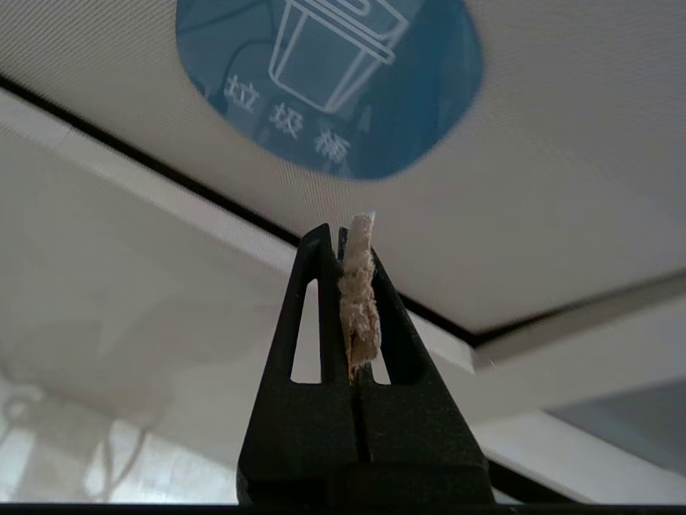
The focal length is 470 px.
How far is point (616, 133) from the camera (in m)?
0.14
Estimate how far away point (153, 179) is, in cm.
22.4
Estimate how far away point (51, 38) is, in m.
0.18
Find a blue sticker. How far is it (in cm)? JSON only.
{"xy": [339, 79], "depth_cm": 15.7}
